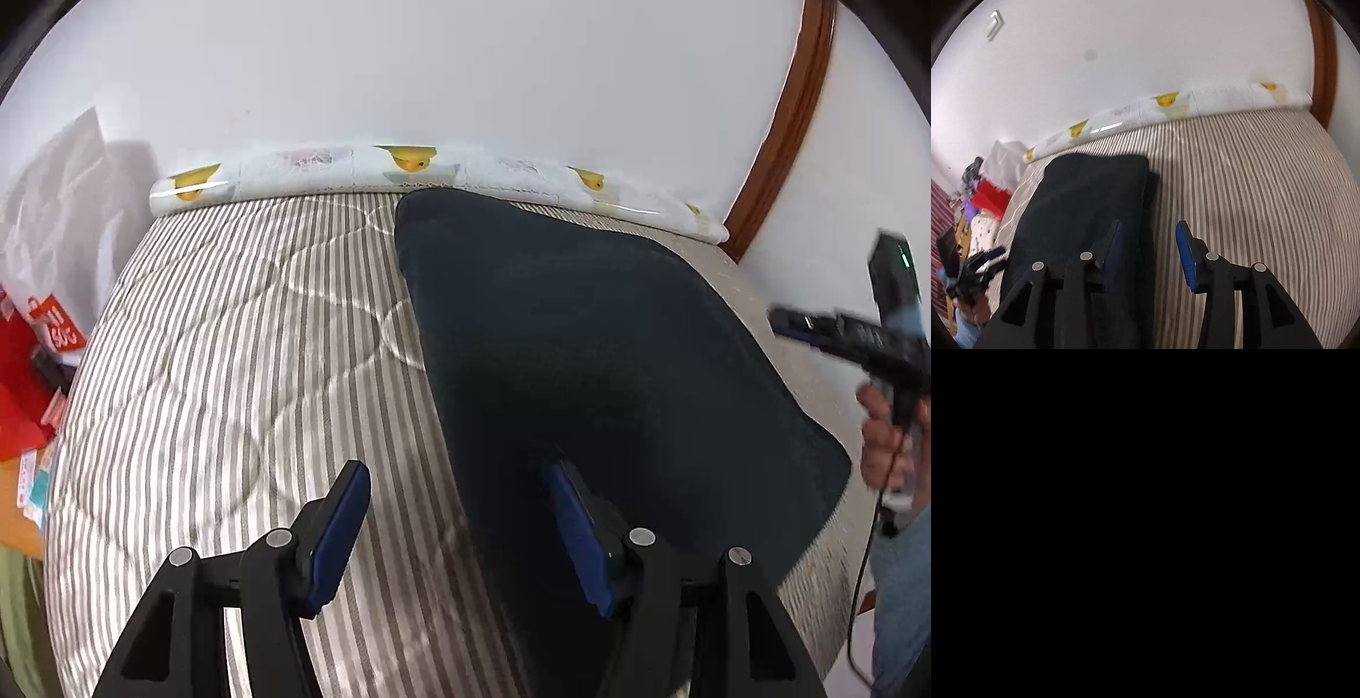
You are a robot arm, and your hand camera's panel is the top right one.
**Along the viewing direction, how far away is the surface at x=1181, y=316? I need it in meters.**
0.134 meters

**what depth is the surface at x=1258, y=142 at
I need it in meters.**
0.231 meters

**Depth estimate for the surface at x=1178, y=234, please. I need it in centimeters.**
10.9 centimeters

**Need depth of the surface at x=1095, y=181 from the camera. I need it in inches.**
8.6 inches

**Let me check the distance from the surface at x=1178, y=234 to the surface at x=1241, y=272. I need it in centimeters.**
5.2 centimeters

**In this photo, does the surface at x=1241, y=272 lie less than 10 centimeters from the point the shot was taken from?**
yes

